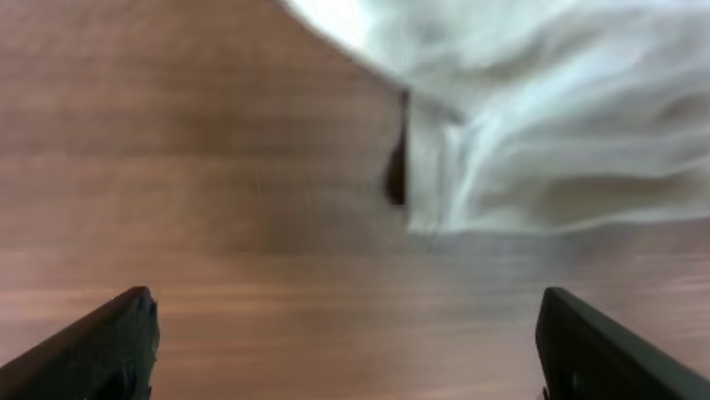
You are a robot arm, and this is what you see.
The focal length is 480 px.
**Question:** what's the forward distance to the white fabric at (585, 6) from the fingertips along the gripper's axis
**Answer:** 2.6 inches

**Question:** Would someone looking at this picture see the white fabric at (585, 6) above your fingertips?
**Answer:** yes

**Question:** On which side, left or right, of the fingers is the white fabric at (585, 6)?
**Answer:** right

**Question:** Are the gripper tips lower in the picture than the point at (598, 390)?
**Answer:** no

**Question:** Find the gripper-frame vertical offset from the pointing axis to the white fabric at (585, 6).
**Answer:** 1.8 inches up

